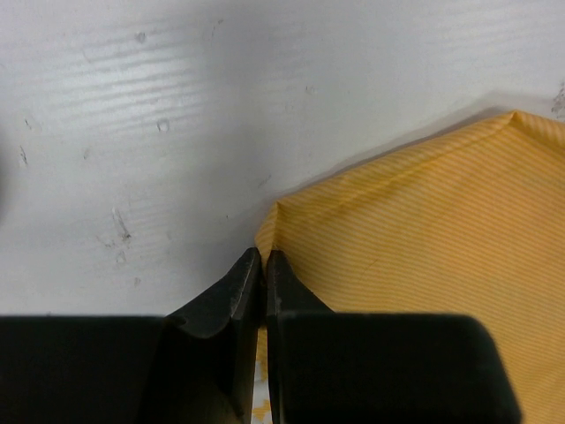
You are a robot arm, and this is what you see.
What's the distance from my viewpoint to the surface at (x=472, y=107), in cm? ~13.4 centimetres.
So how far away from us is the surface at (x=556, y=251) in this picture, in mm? ~162 millimetres.
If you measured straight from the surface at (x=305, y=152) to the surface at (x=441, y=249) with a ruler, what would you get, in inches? ~3.0 inches.
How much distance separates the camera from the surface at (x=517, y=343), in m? ~0.179 metres.
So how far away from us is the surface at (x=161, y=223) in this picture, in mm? ~134 millimetres.
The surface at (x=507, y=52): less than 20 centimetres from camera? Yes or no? Yes.
